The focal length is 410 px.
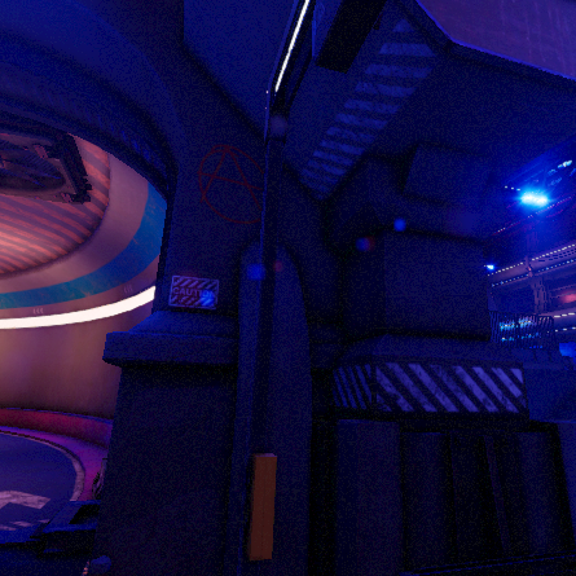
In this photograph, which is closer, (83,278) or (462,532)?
(462,532)

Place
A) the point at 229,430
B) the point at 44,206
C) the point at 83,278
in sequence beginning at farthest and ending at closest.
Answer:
1. the point at 83,278
2. the point at 44,206
3. the point at 229,430

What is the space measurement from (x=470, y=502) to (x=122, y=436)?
537 cm

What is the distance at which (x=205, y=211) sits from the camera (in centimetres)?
873

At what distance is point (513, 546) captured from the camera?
18.9 feet

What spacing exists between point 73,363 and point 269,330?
103 feet

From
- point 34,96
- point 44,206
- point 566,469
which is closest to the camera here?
point 566,469

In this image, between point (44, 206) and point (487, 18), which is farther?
point (44, 206)

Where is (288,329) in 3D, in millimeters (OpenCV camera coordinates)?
(23, 681, 7169)

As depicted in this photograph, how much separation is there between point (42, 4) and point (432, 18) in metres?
9.58

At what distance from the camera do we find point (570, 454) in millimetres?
6243

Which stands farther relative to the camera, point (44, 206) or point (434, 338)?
point (44, 206)

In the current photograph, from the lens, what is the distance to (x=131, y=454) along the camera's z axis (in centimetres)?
711

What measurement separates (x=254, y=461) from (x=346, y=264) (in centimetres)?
535

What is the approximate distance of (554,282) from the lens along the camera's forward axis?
3052 cm

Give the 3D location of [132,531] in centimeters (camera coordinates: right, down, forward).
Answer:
(-236, 372, 691)

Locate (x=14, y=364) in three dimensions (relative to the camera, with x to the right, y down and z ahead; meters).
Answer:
(-22.26, 6.07, 36.35)

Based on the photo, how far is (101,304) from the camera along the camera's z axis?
97.9 feet

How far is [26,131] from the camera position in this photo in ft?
45.1

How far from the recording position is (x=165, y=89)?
9140 millimetres

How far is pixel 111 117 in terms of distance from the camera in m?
11.4

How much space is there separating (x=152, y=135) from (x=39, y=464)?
15662 mm

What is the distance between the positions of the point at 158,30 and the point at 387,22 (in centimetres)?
646
